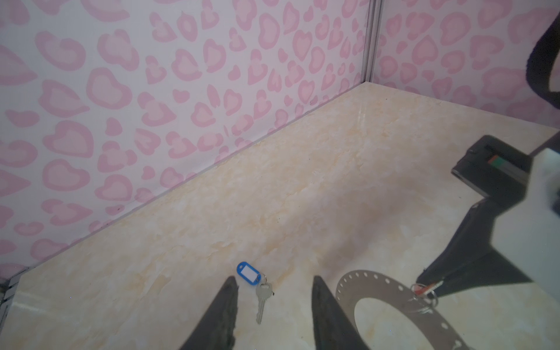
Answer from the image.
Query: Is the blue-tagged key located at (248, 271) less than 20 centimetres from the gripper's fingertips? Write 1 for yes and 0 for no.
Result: 0
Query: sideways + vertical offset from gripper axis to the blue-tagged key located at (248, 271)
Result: 3.8 centimetres left and 20.0 centimetres down
